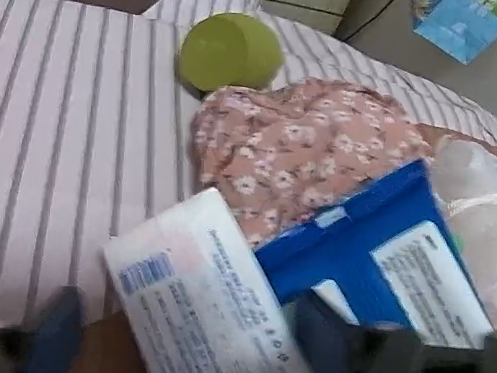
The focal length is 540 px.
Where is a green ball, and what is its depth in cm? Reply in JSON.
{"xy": [229, 48], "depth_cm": 22.7}
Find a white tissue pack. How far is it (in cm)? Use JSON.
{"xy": [208, 309], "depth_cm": 14.2}
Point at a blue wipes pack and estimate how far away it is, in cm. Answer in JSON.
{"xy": [366, 251], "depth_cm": 15.5}
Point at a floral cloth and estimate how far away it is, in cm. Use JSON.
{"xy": [294, 142], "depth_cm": 17.0}
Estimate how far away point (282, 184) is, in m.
0.17
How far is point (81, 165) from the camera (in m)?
0.20
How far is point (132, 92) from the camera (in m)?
0.23
